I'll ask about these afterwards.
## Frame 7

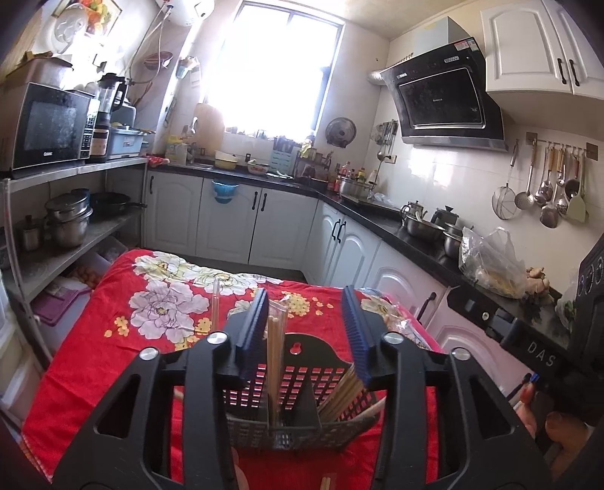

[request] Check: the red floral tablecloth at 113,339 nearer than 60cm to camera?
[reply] Yes.
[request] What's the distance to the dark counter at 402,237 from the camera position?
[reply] Approximately 81.1cm.
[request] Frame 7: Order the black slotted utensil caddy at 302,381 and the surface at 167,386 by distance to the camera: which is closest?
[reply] The surface at 167,386.
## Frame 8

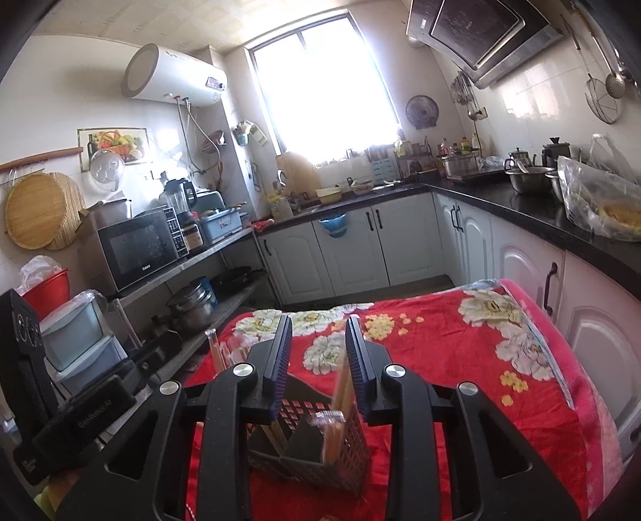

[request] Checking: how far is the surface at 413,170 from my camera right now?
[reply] Approximately 174.6cm.
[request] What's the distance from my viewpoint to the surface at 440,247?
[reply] Approximately 150.9cm.
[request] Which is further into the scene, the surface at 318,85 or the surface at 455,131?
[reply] The surface at 318,85.
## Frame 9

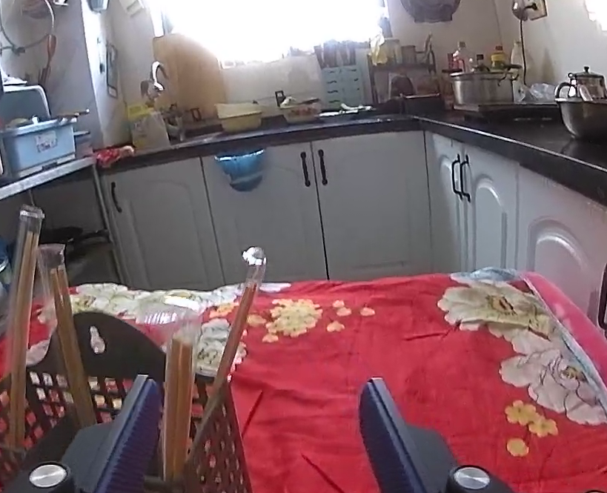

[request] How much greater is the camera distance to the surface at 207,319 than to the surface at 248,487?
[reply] Approximately 27.7cm.
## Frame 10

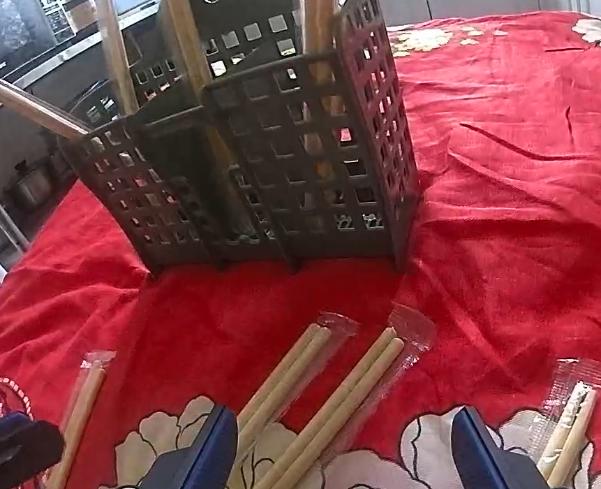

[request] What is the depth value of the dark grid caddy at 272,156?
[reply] Approximately 18.3cm.
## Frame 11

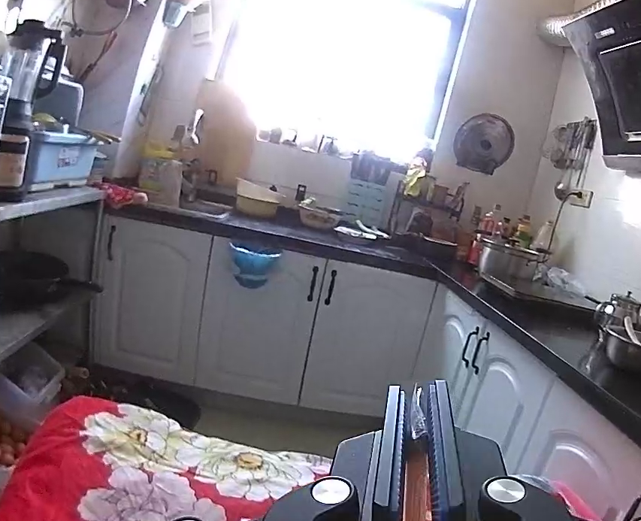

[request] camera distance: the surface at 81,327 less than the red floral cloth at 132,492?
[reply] No.
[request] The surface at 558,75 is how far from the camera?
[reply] Approximately 205.8cm.
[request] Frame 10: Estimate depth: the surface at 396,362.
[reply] Approximately 15.7cm.
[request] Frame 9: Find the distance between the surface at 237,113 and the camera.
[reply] Approximately 190.6cm.
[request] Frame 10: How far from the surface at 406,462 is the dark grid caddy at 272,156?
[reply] Approximately 13.2cm.
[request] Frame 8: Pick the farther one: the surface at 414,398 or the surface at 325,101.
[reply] The surface at 325,101.
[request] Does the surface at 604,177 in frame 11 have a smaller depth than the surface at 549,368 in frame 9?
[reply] No.
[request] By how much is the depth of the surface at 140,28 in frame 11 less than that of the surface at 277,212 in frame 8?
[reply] 39.1cm.
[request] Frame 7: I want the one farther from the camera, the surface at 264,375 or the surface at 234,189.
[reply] The surface at 234,189.
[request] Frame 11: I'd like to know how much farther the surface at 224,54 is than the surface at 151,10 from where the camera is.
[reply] Approximately 42.5cm.
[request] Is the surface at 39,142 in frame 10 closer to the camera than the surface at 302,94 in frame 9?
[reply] Yes.
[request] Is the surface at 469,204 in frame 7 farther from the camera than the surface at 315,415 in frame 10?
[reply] Yes.
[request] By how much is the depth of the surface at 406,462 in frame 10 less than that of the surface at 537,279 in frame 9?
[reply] 45.6cm.
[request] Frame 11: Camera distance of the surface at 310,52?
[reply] Approximately 212.0cm.
